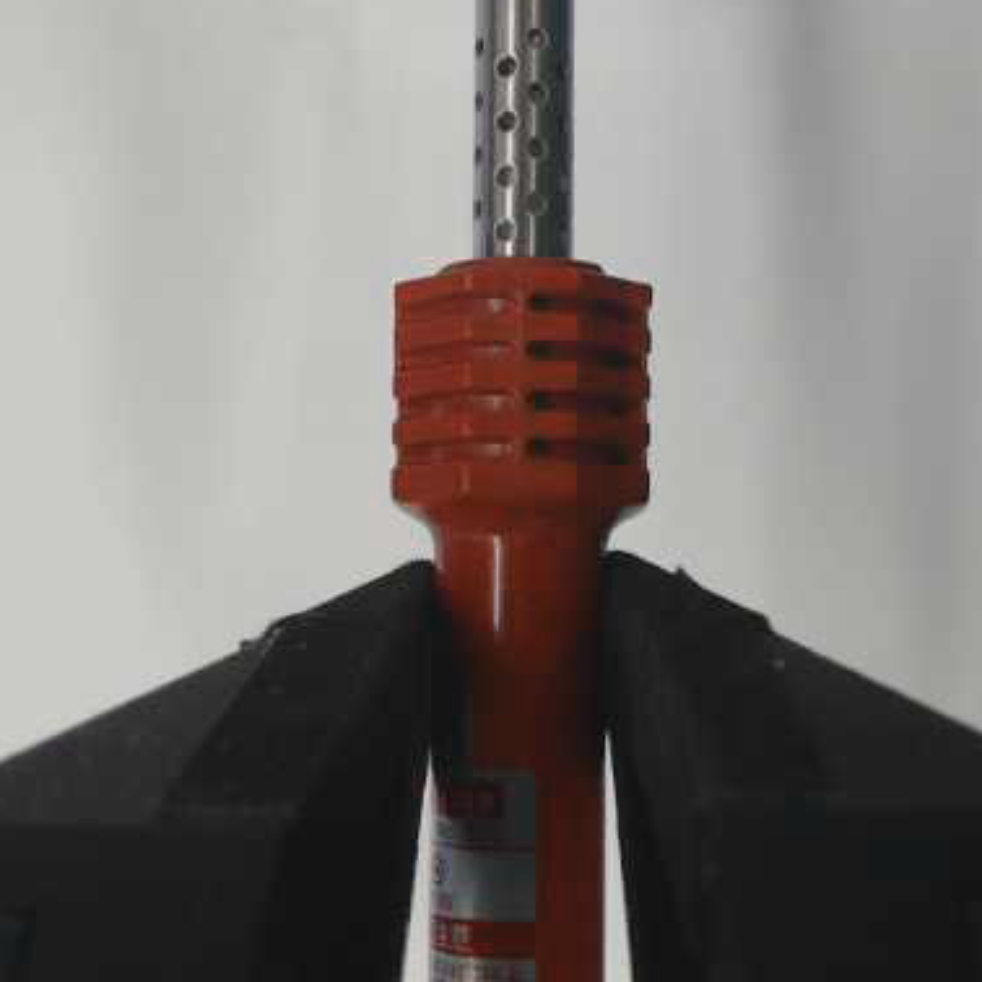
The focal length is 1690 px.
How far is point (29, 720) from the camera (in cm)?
25.9
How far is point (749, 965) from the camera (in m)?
0.075
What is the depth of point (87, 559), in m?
0.252
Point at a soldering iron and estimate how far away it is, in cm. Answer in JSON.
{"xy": [518, 533], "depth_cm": 15.4}
